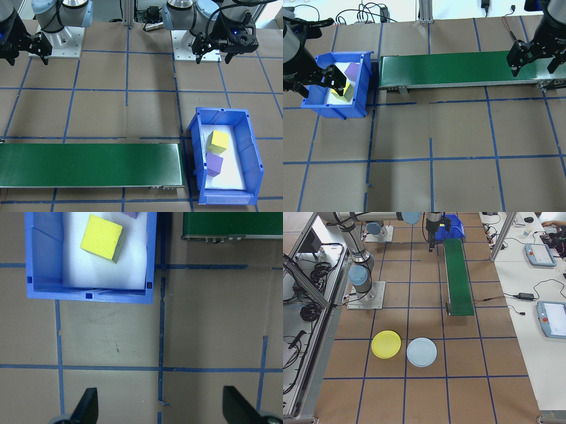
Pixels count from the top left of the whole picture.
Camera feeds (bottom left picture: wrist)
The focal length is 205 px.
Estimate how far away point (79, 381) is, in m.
0.51
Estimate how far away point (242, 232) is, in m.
0.38
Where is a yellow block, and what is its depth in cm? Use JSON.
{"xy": [101, 243], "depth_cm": 35.9}
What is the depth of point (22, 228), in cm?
45.0
